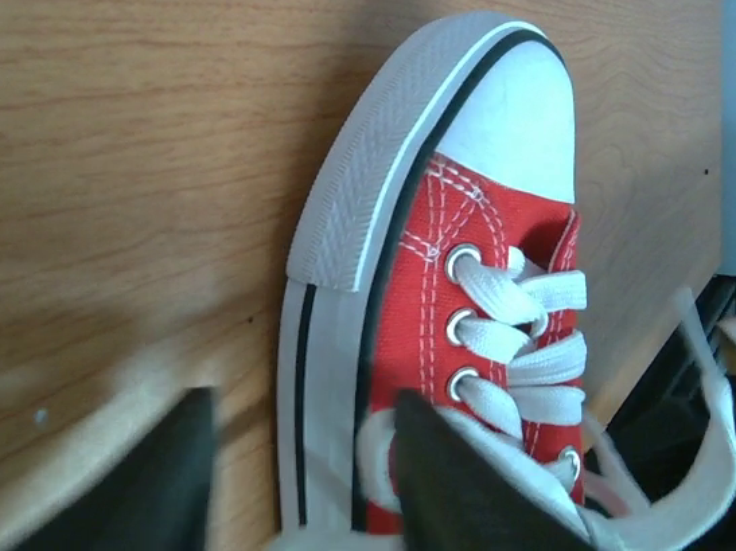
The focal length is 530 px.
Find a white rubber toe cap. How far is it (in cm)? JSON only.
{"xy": [511, 133], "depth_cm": 12.6}
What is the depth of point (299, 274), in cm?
12.3
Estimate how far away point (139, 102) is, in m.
0.106
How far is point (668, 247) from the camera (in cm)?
39.5
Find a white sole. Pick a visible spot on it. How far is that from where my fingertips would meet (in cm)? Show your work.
Where the fingertips would meet: at (305, 420), depth: about 9.5 cm
White sole: at (401, 117), depth: about 12.0 cm
Ahead = object depth - fingertip depth = 12.0 - 9.5 = 2.5 cm
Right of the fingertips: about 2.2 cm
Down from the fingertips: about -6.0 cm
Straight-line distance = sqrt(ahead^2 + right^2 + down^2) = sqrt(2.5^2 + 2.2^2 + (-6.0)^2) = 6.9 cm
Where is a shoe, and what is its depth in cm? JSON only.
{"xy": [436, 282], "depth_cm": 12.1}
